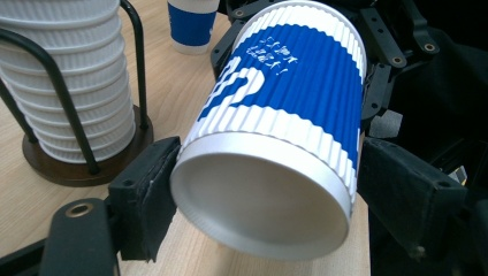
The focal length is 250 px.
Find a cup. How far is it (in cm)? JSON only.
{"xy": [265, 174], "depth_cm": 6.1}
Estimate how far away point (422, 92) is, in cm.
30.0
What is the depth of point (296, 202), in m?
0.067
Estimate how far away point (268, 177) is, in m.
0.062
